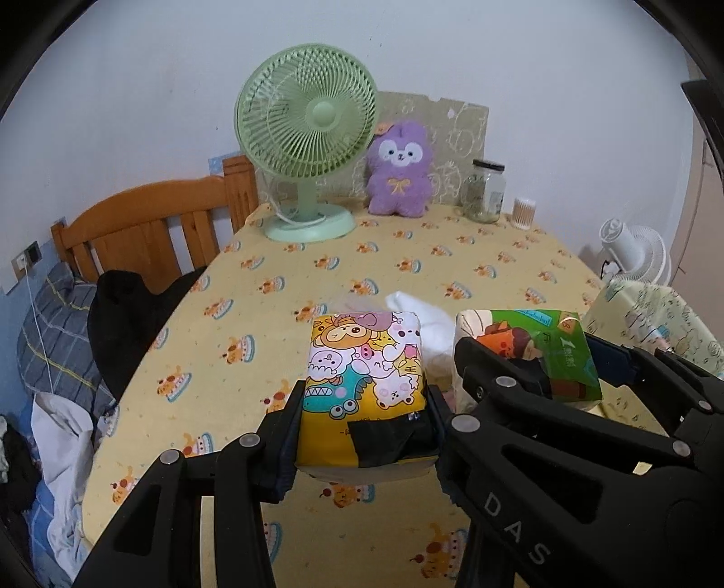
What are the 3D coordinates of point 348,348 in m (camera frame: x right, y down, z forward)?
(-0.007, 0.014, 0.117)

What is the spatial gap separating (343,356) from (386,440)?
40 mm

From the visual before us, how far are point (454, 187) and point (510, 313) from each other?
60.9cm

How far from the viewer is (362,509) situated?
5.78 inches

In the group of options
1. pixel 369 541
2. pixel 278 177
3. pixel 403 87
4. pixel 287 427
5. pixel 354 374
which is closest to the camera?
pixel 287 427

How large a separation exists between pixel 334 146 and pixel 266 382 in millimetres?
323

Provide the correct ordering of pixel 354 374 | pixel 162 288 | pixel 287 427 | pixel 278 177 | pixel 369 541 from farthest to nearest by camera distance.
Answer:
pixel 162 288, pixel 278 177, pixel 369 541, pixel 354 374, pixel 287 427

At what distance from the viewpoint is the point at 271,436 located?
78mm

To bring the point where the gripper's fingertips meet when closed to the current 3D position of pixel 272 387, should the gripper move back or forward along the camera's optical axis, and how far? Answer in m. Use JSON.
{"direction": "forward", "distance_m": 0.092}

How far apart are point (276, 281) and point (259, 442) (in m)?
0.304

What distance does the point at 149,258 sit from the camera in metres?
0.657

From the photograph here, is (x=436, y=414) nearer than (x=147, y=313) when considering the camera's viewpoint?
Yes

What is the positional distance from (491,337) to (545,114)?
0.756m

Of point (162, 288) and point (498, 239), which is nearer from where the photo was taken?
point (498, 239)

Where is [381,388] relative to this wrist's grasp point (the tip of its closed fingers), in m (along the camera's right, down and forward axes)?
(0.006, -0.007, -0.027)

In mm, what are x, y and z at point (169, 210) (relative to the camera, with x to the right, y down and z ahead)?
(-529, -286, 579)

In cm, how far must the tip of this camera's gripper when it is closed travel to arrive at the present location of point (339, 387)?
3.0

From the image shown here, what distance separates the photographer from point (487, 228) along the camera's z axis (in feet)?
1.769

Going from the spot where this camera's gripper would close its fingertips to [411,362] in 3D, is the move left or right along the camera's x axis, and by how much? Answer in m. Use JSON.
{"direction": "right", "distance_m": 0.019}

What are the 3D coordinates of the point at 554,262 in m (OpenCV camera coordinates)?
(0.356, -0.101, 0.432)

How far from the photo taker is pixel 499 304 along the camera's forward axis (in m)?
0.321

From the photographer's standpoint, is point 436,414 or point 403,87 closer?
point 436,414

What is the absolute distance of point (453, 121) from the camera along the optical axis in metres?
0.515

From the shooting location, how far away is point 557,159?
0.540 metres

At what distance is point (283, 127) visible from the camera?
0.941 ft

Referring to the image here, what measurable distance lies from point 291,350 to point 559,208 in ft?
2.698

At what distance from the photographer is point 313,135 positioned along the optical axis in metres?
0.308
